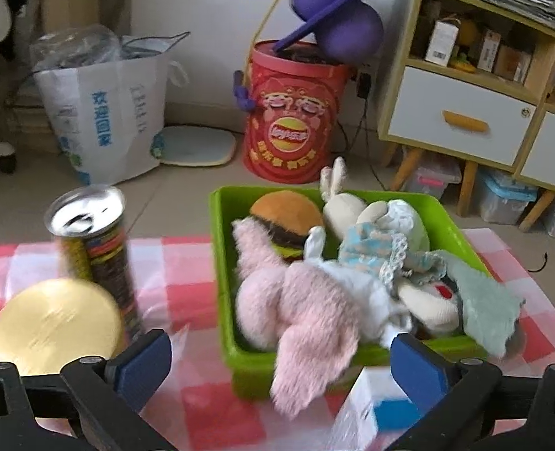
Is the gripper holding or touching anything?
The gripper does not appear to be holding anything, although contact with the nearby objects cannot be ruled out.
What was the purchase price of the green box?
The photo does not show this.
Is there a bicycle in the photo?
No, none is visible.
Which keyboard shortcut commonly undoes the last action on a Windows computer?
Ctrl+Z.
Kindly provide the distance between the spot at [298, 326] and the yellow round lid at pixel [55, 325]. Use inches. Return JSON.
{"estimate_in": 5.7}
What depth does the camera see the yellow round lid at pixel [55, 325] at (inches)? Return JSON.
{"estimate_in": 7.8}
